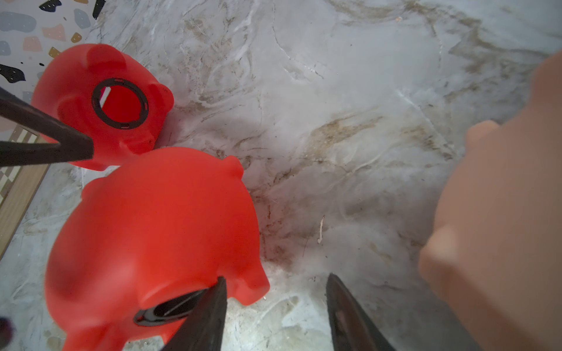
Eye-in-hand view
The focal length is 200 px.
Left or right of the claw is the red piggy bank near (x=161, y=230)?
left
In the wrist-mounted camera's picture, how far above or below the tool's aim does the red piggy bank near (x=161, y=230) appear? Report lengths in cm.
up 2.8
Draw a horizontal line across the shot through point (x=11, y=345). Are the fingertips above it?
yes
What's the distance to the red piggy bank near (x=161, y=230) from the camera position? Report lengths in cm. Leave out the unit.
8.7
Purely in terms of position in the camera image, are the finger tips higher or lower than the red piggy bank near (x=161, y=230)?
lower
